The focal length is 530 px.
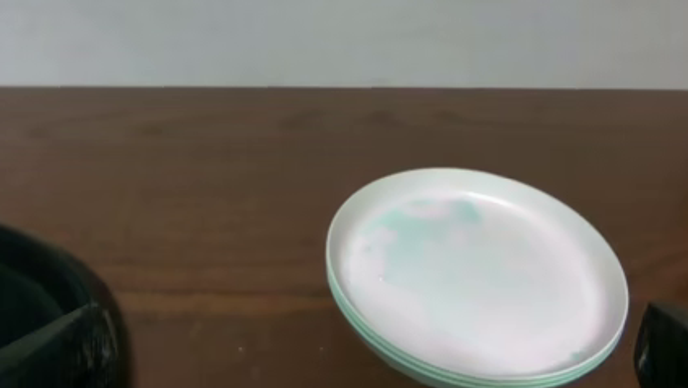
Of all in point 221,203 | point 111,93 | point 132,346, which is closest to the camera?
point 132,346

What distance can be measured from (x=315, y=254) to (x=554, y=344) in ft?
0.539

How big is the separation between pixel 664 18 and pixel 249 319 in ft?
1.991

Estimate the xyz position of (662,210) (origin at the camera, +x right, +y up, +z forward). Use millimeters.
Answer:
(269, -14, 431)

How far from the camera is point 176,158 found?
0.478 metres

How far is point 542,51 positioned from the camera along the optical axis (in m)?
0.621

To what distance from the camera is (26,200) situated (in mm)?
418

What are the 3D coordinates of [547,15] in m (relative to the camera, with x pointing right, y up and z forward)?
(0.241, 0.211, 0.598)

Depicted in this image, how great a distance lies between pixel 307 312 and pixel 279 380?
50mm

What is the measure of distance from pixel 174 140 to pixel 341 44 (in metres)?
0.221

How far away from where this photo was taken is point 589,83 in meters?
0.650

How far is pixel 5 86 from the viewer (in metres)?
0.596

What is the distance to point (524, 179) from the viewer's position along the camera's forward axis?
18.35 inches

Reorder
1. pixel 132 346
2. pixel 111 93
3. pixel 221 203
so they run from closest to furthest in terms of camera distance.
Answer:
pixel 132 346 < pixel 221 203 < pixel 111 93

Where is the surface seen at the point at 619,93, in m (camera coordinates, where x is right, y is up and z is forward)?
(0.348, 0.127, 0.640)

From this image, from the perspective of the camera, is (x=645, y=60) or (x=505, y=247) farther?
(x=645, y=60)

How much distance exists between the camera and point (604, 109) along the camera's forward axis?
1.967ft

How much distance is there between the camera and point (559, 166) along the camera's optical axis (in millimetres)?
484

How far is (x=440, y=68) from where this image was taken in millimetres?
625

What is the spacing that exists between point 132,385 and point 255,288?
9.0 cm

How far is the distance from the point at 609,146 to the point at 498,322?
0.980ft

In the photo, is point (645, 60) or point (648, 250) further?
point (645, 60)
